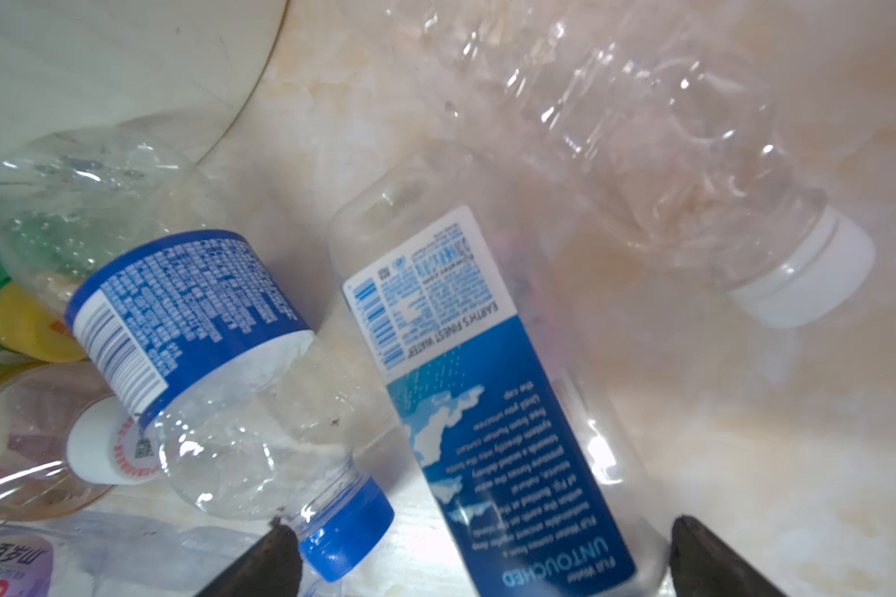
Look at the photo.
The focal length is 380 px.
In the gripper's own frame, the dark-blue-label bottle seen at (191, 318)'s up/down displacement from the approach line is 3.8 centimeters up.
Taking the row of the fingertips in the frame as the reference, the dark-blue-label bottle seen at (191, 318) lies above it.
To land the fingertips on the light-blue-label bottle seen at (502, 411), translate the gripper 0.6 centimeters right, 2.9 centimeters up and 1.1 centimeters forward.
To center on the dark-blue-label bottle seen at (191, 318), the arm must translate left.
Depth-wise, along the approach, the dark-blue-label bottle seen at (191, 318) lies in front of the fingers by 4.0 centimeters.
